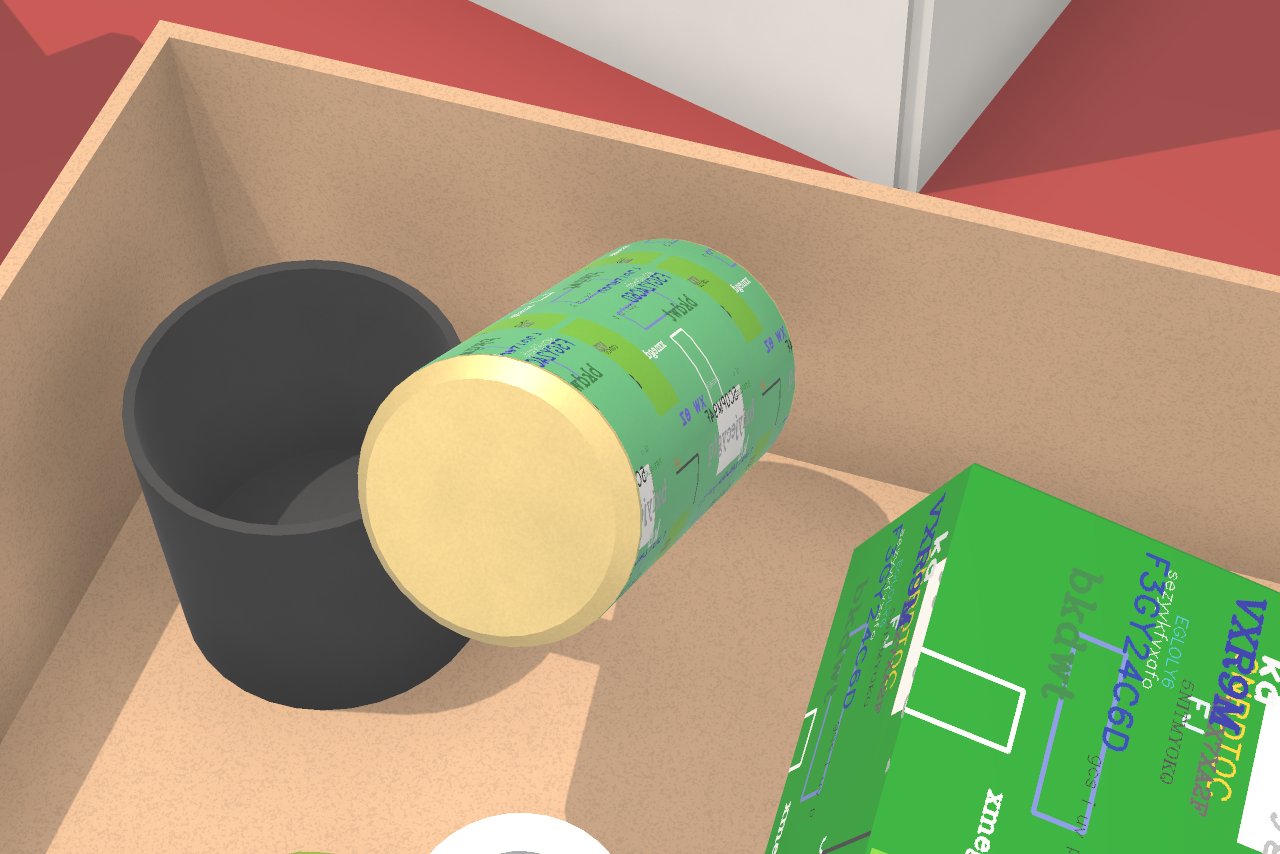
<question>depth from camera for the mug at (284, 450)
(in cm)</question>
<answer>68.7</answer>
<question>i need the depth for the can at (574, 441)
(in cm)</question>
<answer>49.9</answer>
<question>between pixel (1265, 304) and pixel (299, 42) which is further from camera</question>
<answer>pixel (299, 42)</answer>
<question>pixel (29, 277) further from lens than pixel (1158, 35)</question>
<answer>no</answer>
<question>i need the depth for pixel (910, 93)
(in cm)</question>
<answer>72.2</answer>
